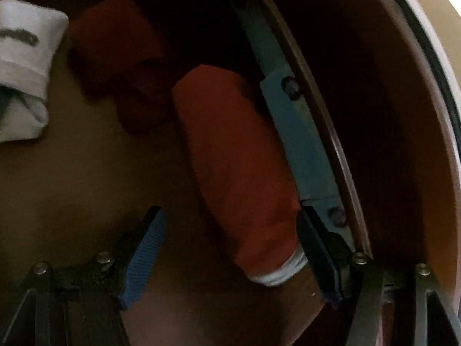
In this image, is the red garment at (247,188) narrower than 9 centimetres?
yes
